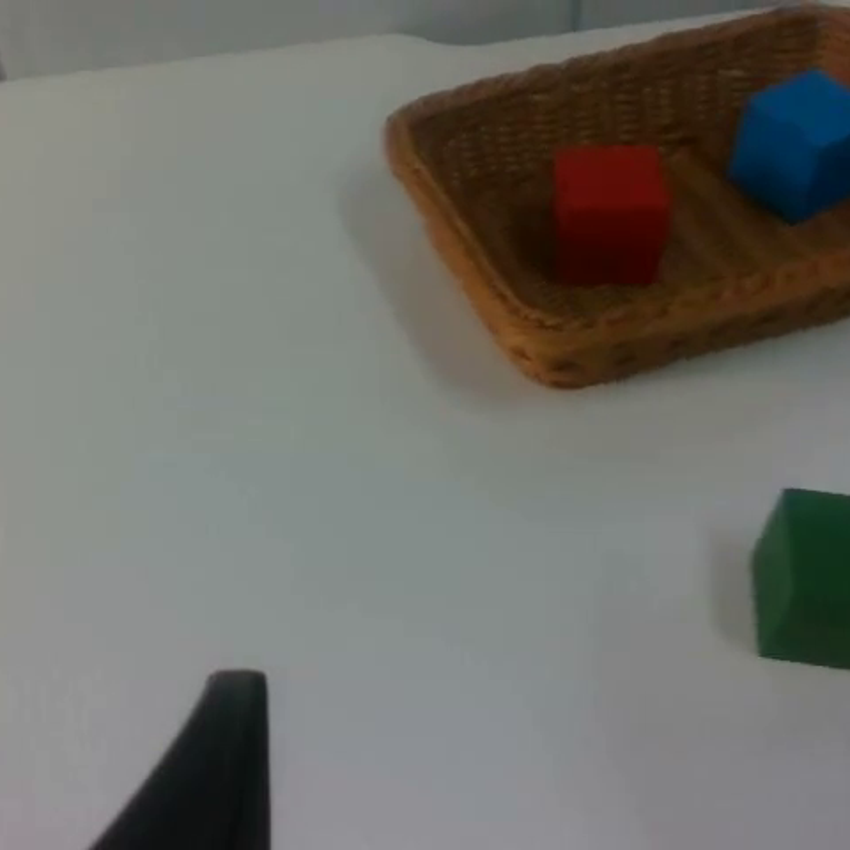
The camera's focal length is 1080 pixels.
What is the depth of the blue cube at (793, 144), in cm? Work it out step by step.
Physical size ≈ 7.4 cm
Endpoints: (793, 78), (793, 222)
Size in the image = 222 - 78 = 144 px
Depth = focal length × physical size / size in the image = 1080 × 7.4 / 144 = 55.5 cm
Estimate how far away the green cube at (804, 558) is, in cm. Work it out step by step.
Physical size ≈ 6.7 cm
Endpoints: (804, 491), (804, 663)
Size in the image = 663 - 491 = 172 px
Depth = focal length × physical size / size in the image = 1080 × 6.7 / 172 = 42.1 cm
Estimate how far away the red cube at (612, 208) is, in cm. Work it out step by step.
Physical size ≈ 6.7 cm
Endpoints: (612, 147), (612, 284)
Size in the image = 284 - 147 = 137 px
Depth = focal length × physical size / size in the image = 1080 × 6.7 / 137 = 52.8 cm
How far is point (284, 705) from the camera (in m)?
0.430
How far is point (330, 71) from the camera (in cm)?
71.8
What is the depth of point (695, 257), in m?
0.570
